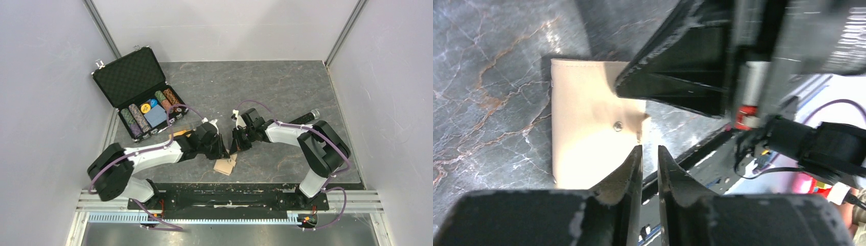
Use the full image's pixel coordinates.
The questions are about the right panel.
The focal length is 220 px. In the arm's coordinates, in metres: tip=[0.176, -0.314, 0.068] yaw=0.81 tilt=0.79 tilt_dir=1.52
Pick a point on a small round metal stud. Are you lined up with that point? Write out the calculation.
Small round metal stud: pixel (618, 126)
Going straight down, the gripper lands at: (614, 127)
Offset right in the picture ≈ 0.004 m
Offset up in the picture ≈ 0.001 m
Picture right, in the arm's axes = (cos(yaw), sin(yaw)) = (cos(0.81), sin(0.81)) = (0.689, 0.724)
Picture up, in the arm's axes = (-sin(yaw), cos(yaw)) = (-0.724, 0.689)
Move = offset right × picture right + offset up × picture up = 0.004 × (0.689, 0.724) + 0.001 × (-0.724, 0.689) = (0.002, 0.004) m
Target = tip + move = (0.176, -0.314) + (0.002, 0.004) = (0.178, -0.310) m
Distance to move = √(0.002² + 0.004²) = 0.004 m
Lined up (within 0.02 m)? 0.004 < 0.02, so yes
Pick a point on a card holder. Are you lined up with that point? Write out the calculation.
Card holder: pixel (581, 113)
Going straight down, the gripper lands at: (614, 127)
Offset right in the picture ≈ -0.026 m
Offset up in the picture ≈ 0.019 m
Picture right, in the arm's axes = (cos(yaw), sin(yaw)) = (cos(0.81), sin(0.81)) = (0.689, 0.724)
Picture up, in the arm's axes = (-sin(yaw), cos(yaw)) = (-0.724, 0.689)
Move = offset right × picture right + offset up × picture up = -0.026 × (0.689, 0.724) + 0.019 × (-0.724, 0.689) = (-0.032, -0.006) m
Target = tip + move = (0.176, -0.314) + (-0.032, -0.006) = (0.144, -0.320) m
Distance to move = √((-0.032)² + (-0.006)²) = 0.033 m
Lined up (within 0.02 m)? 0.033 ≥ 0.02, so no
